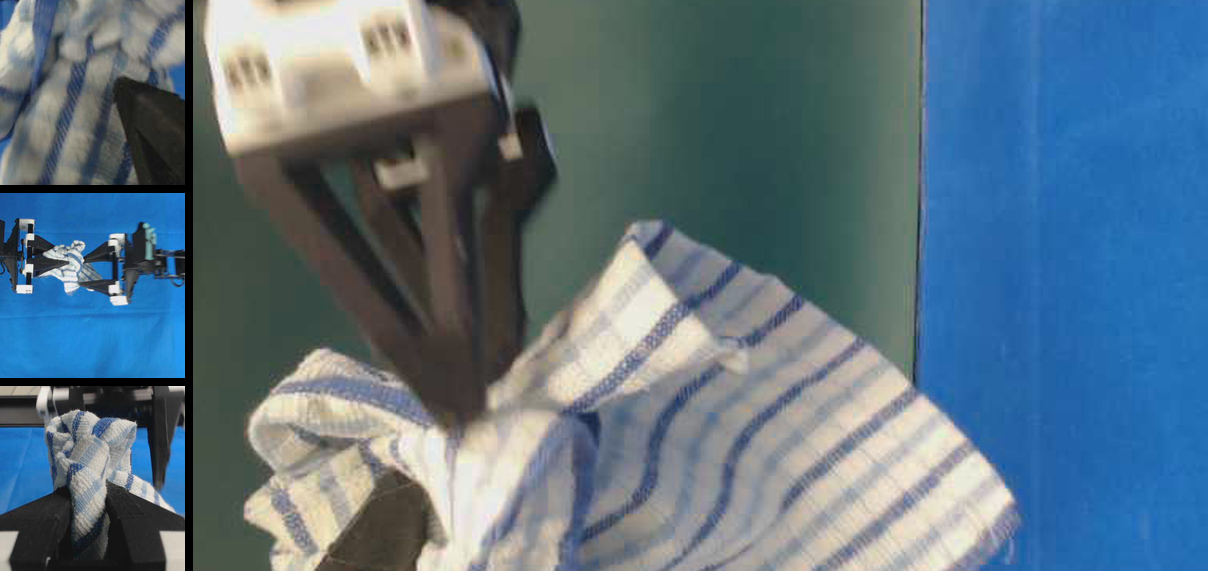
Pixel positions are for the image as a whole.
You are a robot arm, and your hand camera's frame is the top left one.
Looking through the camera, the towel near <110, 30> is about 5.6 inches away.
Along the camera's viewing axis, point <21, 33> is 6.1 inches out.
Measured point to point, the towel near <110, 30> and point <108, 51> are 0.4 inches apart.
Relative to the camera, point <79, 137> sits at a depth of 6.2 inches.
